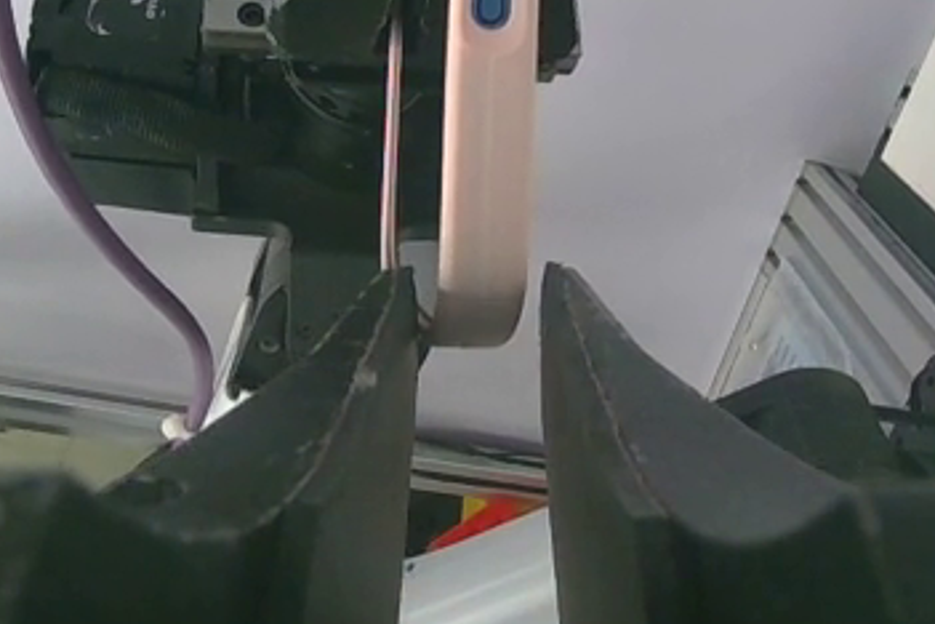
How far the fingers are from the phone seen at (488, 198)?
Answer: 2.1 cm
